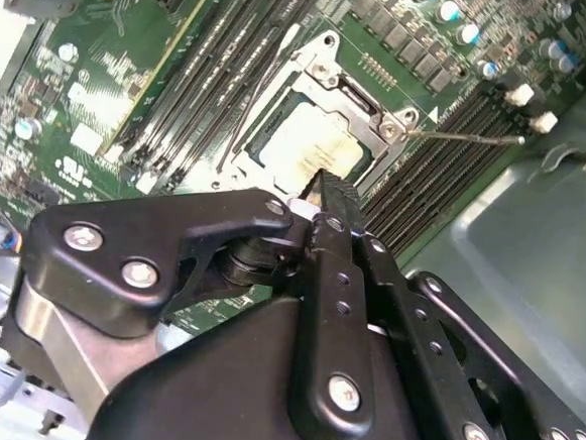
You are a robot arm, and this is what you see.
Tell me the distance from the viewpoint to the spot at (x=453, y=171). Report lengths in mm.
I'd estimate 220 mm.
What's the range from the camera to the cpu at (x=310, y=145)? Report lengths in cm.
Its depth is about 20.7 cm.
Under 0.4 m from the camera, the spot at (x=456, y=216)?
Yes.
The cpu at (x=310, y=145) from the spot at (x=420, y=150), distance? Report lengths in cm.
Approximately 6.1 cm.
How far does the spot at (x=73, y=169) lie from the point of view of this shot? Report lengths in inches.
8.6 in.
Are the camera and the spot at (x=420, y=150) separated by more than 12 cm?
Yes.
